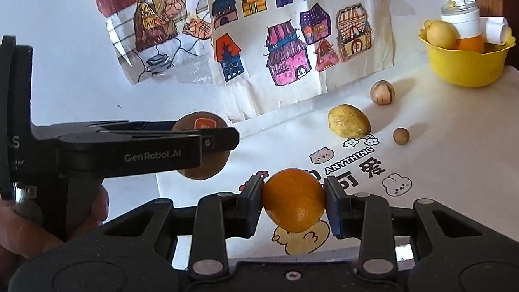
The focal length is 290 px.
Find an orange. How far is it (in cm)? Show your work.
Location: (293, 197)
Edge pixels: (270, 216), (318, 182)
Apparent size = sqrt((318 - 270)^2 + (216 - 182)^2) = 59 px
Real size ≈ 2.7 cm
Depth = focal length * real size / apparent size = 290 * 2.7 / 59 = 13.3 cm
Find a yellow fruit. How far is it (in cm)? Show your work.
Location: (347, 121)
Edge pixels: (328, 121), (369, 121)
Apparent size = 369 - 328 = 41 px
Real size ≈ 6.6 cm
Depth = focal length * real size / apparent size = 290 * 6.6 / 41 = 46.7 cm
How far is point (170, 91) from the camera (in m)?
0.465
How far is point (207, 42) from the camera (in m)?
0.454
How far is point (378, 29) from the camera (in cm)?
55.7
